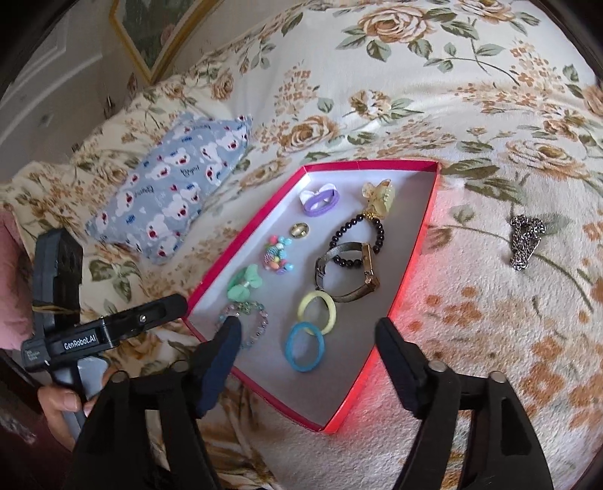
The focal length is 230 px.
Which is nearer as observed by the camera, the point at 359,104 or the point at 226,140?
the point at 359,104

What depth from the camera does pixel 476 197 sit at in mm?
199

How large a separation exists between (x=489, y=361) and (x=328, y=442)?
0.112 meters

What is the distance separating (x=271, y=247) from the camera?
0.264 m

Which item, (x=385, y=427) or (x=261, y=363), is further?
(x=261, y=363)

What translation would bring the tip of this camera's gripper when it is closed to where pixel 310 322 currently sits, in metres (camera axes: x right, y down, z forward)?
(0.003, 0.015, 0.057)

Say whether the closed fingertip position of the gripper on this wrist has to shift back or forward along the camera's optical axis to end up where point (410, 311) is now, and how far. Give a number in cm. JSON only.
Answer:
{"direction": "forward", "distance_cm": 2.6}

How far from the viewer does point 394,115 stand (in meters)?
0.414

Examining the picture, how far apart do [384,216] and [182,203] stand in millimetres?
510

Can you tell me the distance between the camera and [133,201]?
0.457m

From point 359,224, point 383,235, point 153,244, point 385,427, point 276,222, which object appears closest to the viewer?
point 385,427

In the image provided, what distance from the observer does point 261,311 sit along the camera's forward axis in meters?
0.216

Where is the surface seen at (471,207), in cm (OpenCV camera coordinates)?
(17.2, -5.3, 19.3)

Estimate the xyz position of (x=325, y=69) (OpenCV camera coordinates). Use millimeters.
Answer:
(47, -460, 426)

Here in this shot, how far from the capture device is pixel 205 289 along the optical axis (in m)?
0.261

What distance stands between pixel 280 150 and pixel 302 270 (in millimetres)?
459

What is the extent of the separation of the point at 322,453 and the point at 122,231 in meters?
0.622

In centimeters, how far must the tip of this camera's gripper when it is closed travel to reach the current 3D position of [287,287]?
10.0

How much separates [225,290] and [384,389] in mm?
206

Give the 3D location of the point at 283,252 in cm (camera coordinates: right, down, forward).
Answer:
(-2.5, -0.7, 25.7)

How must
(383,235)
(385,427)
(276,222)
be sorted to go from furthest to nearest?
(276,222), (383,235), (385,427)

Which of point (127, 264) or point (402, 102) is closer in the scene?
point (402, 102)

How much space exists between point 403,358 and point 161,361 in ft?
0.975

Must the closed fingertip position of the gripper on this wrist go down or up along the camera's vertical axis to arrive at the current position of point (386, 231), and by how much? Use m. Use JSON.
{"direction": "up", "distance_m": 0.064}

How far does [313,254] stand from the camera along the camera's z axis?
24.2 cm

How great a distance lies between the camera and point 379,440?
100 mm

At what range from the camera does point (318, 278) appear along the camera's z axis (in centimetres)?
20.7
